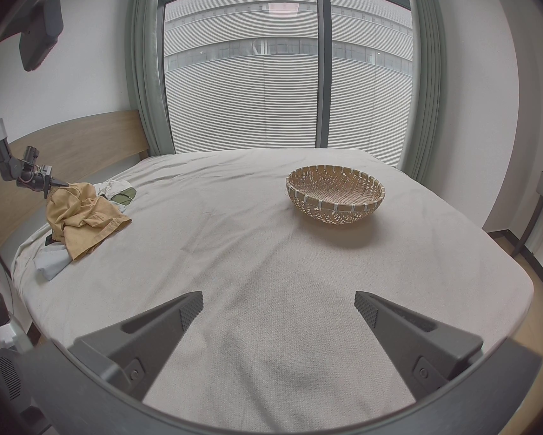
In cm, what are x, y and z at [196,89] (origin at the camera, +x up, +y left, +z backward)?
(112.1, 67.3, -114.6)

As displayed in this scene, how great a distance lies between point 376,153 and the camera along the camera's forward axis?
131.9 centimetres

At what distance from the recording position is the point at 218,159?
1019 mm

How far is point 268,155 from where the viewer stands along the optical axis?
1045 millimetres

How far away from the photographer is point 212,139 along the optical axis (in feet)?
4.553

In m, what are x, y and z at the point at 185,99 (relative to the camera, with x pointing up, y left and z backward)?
(1.055, 0.794, -1.190)

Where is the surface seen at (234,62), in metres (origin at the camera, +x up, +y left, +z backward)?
(1.293, 0.323, -1.030)

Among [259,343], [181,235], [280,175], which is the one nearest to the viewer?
[259,343]

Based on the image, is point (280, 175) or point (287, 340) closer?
point (287, 340)

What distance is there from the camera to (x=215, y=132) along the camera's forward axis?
4.444 feet

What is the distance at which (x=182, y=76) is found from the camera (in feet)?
3.511

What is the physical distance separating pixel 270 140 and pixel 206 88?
75.9cm

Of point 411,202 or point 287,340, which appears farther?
point 411,202

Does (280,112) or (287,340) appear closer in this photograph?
(287,340)

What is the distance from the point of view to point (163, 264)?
0.312 metres

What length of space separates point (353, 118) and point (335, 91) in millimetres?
265

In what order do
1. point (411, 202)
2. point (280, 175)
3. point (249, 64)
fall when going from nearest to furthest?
1. point (411, 202)
2. point (280, 175)
3. point (249, 64)

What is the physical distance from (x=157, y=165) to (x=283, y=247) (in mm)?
1170

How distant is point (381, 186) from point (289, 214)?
26.5 centimetres

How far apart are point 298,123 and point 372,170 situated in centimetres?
85.1

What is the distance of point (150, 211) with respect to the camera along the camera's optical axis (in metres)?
0.495

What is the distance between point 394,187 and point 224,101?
56.38 inches

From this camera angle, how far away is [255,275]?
28.1 centimetres
